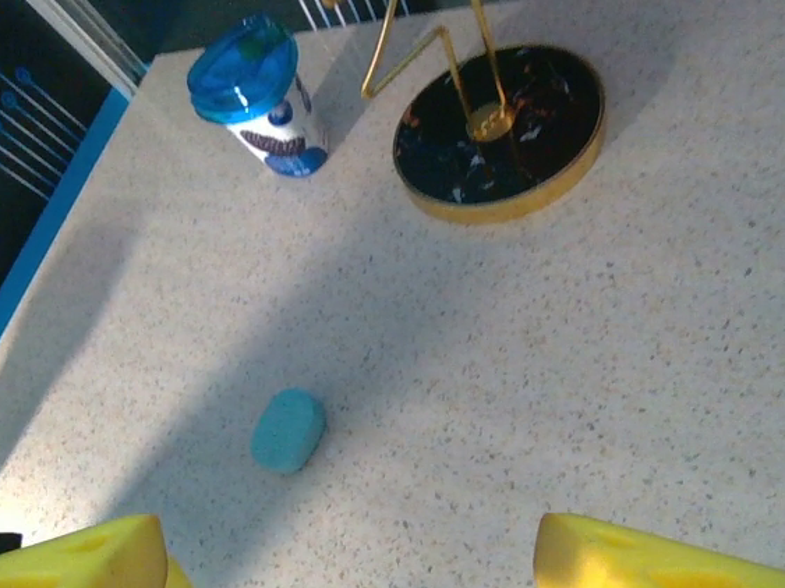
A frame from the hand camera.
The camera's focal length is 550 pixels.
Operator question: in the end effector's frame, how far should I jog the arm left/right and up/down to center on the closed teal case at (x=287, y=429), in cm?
left 3.8cm, down 14.5cm
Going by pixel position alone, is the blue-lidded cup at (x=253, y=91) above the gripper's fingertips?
yes
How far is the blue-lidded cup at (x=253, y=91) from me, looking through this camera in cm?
about 41.6cm
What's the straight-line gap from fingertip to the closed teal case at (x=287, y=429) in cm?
about 28.0cm
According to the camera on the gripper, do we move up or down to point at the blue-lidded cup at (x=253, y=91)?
up
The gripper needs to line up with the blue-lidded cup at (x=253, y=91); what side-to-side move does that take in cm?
left 7.0cm
